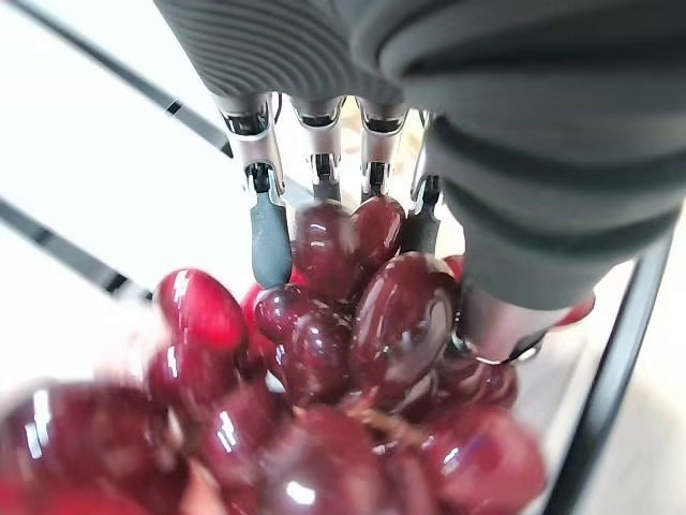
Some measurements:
### The surface at (125, 406) — depth (centimeters)?
about 9.4 centimetres

### Measure the straight-line distance from the surface at (572, 147) to the surface at (104, 430). I need it in centimeters.
about 11.8 centimetres

### Depth reading at the surface at (572, 147) (centimeters)?
about 4.5 centimetres

### Between the surface at (256, 447) and the surface at (377, 142), what's the distance (centimeters)?
about 11.6 centimetres

### What is the distance between the camera and the surface at (377, 142) (centimeters)?
about 13.6 centimetres

### How far away from the viewer does the surface at (280, 99) sit (centimeters)?
about 15.4 centimetres

### How far into the scene is the surface at (256, 447), counting from the camera (centimeters)?
about 8.8 centimetres

